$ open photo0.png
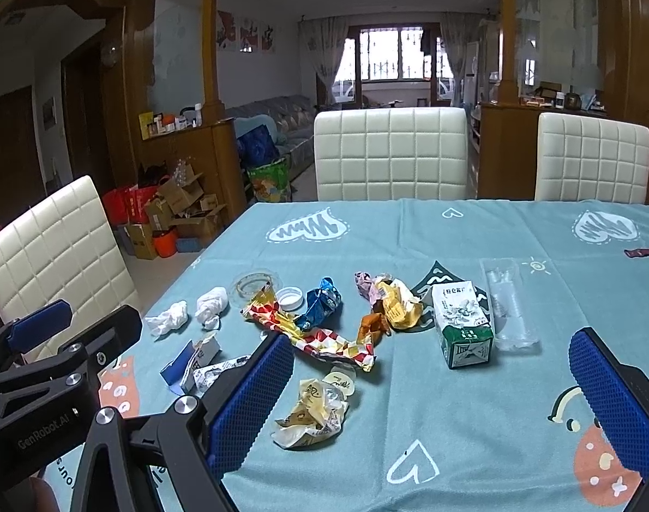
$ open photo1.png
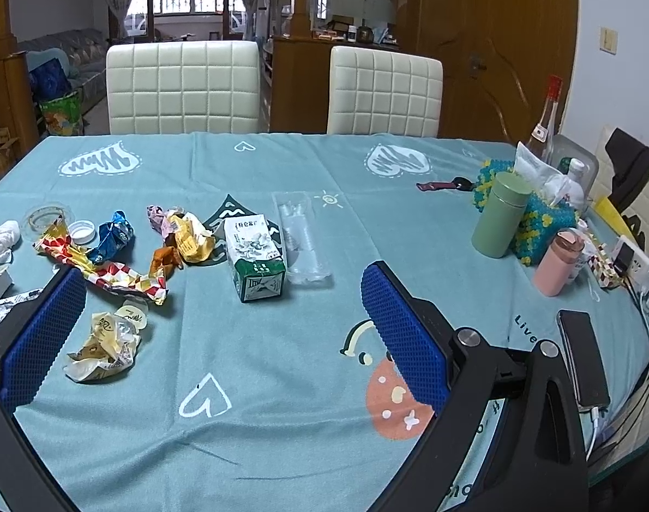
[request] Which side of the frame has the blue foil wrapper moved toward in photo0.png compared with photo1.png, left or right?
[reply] right
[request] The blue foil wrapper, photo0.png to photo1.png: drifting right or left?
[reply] left
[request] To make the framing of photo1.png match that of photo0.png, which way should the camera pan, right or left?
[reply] left
